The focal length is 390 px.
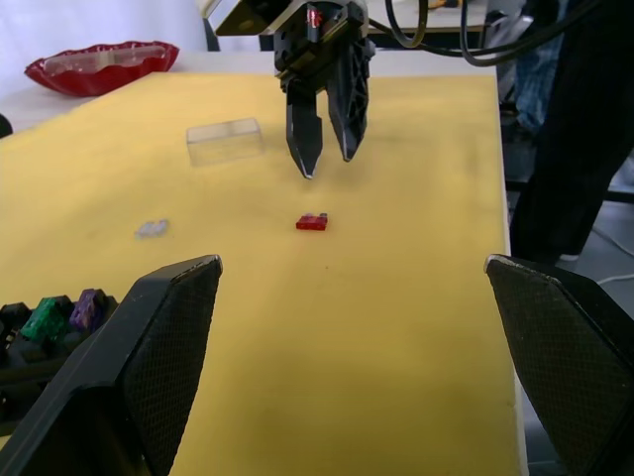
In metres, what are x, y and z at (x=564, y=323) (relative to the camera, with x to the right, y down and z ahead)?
(0.045, 0.016, 0.072)

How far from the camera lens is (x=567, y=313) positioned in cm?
7.1

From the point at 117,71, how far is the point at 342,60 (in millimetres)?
507

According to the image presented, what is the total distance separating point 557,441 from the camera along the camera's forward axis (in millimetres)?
73

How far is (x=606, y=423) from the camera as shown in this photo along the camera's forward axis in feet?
0.202

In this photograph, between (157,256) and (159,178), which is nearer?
(157,256)

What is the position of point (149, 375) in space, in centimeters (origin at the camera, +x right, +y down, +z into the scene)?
(-2.7, 2.2, 6.3)

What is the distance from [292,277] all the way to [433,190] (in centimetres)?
12.8

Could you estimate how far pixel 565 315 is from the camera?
0.236 feet

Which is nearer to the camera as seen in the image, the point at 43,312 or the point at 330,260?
the point at 43,312

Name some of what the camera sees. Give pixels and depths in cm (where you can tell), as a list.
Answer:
- clear cover (224,140)
- purple fuse (85,313): 15.8 cm

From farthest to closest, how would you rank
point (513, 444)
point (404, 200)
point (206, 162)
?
point (206, 162), point (404, 200), point (513, 444)

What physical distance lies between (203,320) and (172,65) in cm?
81.1

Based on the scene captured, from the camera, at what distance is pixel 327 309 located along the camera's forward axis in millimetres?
190

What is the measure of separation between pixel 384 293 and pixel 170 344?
5.53 inches

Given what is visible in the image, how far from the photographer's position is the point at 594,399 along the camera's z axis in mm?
64

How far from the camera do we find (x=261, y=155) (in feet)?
1.144

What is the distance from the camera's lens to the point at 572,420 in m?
0.069
